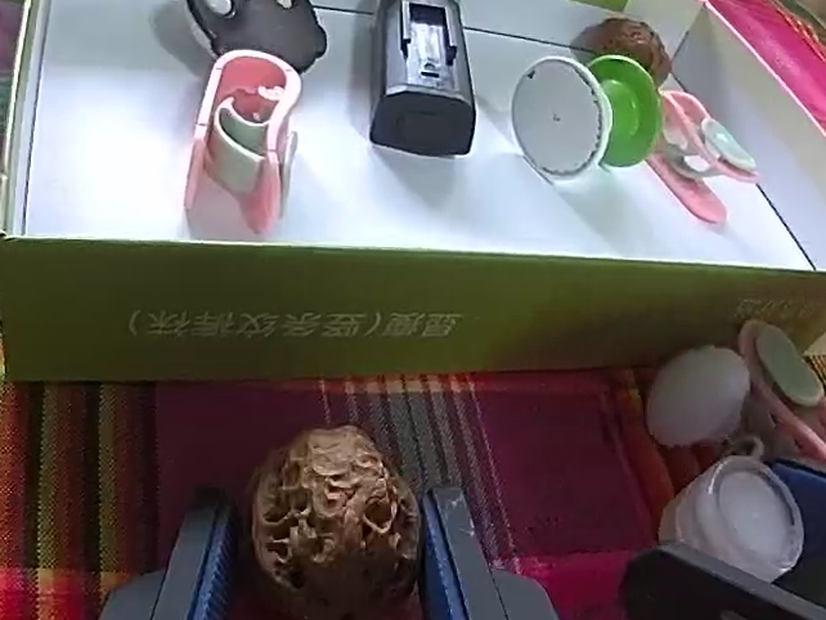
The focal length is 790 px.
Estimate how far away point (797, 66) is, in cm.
36.2
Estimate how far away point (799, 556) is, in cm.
14.1
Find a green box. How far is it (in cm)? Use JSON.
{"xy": [399, 264], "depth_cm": 12.7}
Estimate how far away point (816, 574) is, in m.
0.15
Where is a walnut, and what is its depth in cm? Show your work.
Position in the image: (335, 519)
Opposite edges: (253, 556), (413, 502)
Apparent size = √((413 - 253)² + (556 - 502)²) = 169 px
Actual size ≈ 2.4 cm
Depth = focal length · actual size / apparent size = 790 · 2.4 / 169 = 11.2 cm
